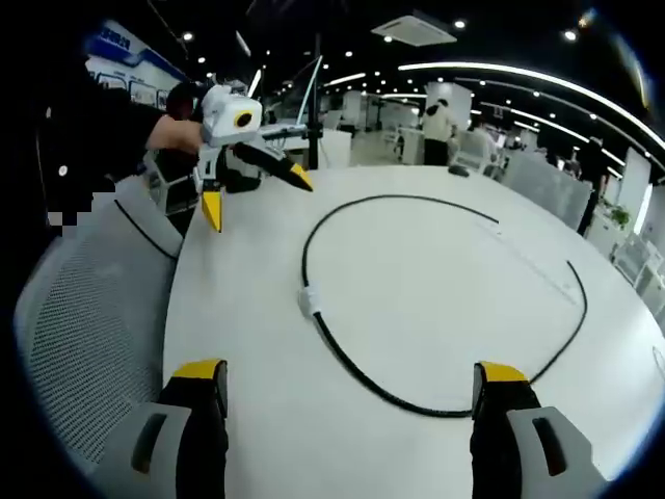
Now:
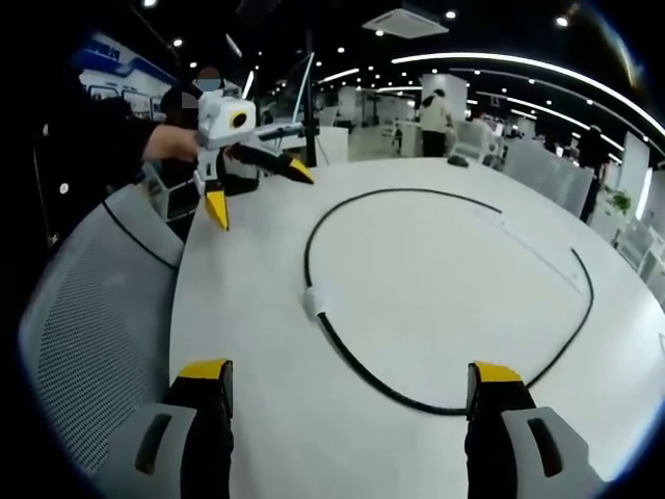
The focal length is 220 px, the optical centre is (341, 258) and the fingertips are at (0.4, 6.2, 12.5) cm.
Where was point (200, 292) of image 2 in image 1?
[195, 289]
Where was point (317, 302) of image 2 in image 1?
[312, 301]
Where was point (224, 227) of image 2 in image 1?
[217, 229]
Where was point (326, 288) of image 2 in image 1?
[322, 288]
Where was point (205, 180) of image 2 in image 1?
[203, 178]
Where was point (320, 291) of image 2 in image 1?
[316, 291]
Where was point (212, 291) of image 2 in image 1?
[207, 288]
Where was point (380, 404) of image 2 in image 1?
[375, 406]
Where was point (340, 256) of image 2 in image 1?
[336, 258]
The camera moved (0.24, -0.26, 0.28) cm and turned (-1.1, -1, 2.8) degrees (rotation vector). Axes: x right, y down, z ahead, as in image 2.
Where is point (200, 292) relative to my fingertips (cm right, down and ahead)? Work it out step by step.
In image 1: (195, 289)
Lens distortion: too large to triangulate
Depth by eye ≈ 24.0 cm
Right of the camera ≈ -18.2 cm
Down from the camera ≈ 4.5 cm
From the fingertips = (right, down, depth) − fingertips = (-18.2, 4.5, 24.0) − (0.4, 6.2, 12.5) = (-18.6, -1.7, 11.5) cm
Between the fingers? no
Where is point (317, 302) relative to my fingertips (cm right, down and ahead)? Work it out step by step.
In image 1: (312, 301)
Lens distortion: small
Corrected for the turn = (312, 301) rotated by (1.1, 1, -2.8) degrees = (318, 298)
Parallax in y = 298 − 302 = -4 px, too small to triangulate
Depth by eye ≈ 22.1 cm
Right of the camera = (x − centre x) × depth / focal length = (317 − 341) × 22.1 / 220 = -2.4 cm
Down from the camera = (y − centre y) × depth / focal length = (302 − 258) × 22.1 / 220 = 4.4 cm
From the fingertips = (right, down, depth) − fingertips = (-2.4, 4.4, 22.1) − (0.4, 6.2, 12.5) = (-2.8, -1.8, 9.6) cm
Between the fingers? no
